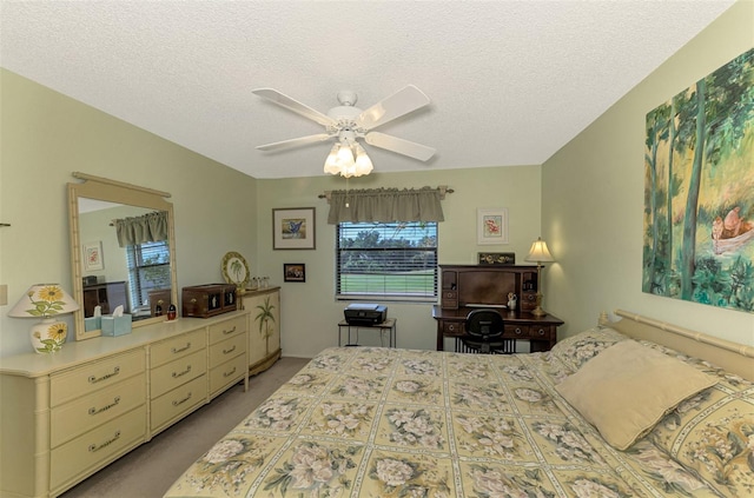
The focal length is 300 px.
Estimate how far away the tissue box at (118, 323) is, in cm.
224.2
